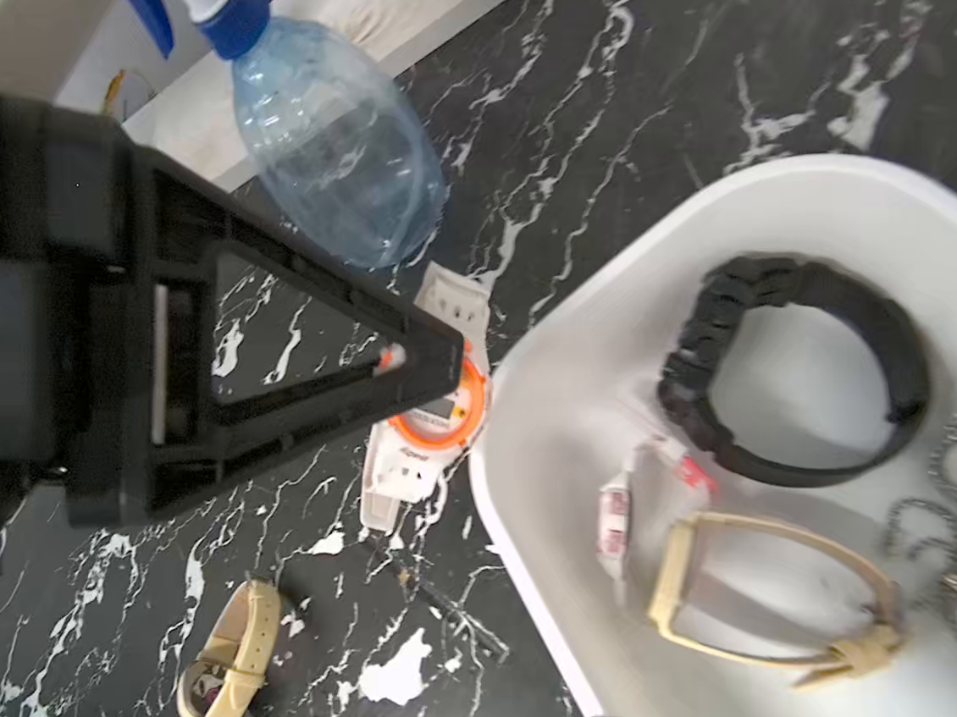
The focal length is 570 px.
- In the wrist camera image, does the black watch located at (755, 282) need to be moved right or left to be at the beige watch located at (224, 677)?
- left
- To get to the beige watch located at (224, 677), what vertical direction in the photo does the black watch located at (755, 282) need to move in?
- down
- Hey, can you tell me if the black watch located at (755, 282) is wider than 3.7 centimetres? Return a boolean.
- true
